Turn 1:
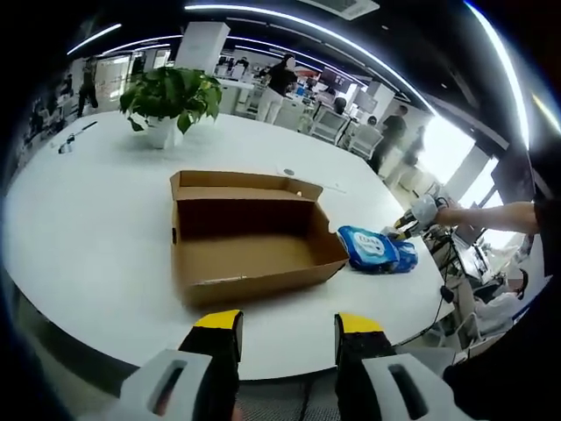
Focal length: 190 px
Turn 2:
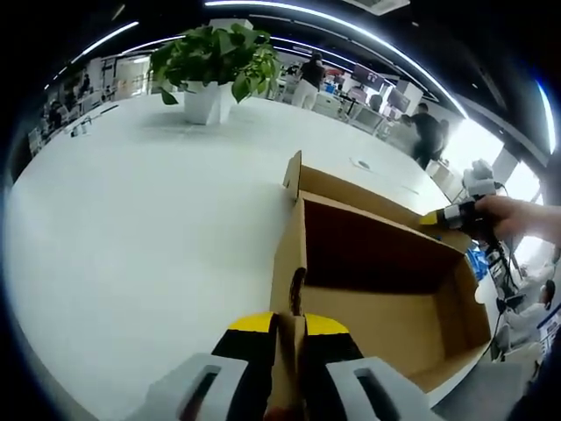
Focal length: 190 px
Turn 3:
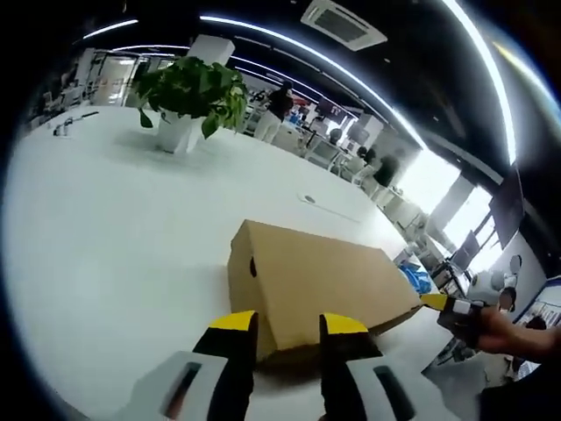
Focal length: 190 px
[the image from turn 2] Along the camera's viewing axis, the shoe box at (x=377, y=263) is 19.0cm out.
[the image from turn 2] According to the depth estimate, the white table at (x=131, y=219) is 17.7cm from the camera.
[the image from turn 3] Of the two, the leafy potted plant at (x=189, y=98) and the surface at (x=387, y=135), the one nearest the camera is the leafy potted plant at (x=189, y=98).
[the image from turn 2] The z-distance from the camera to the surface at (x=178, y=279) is 15.7cm.
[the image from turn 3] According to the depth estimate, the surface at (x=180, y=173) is 38.0cm from the camera.
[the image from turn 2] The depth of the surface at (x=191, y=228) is 20.1cm.
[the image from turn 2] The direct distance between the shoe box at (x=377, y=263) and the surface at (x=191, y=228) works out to 22.1cm.
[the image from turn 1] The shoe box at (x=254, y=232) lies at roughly 39.8cm from the camera.
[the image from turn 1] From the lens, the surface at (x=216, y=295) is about 24.3cm away.
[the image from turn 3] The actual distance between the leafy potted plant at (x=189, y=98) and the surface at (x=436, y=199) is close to 503.7cm.
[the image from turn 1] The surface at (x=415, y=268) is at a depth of 55.2cm.
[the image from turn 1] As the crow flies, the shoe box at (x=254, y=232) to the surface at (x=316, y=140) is 92.2cm.
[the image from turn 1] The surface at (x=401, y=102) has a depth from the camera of 381.8cm.
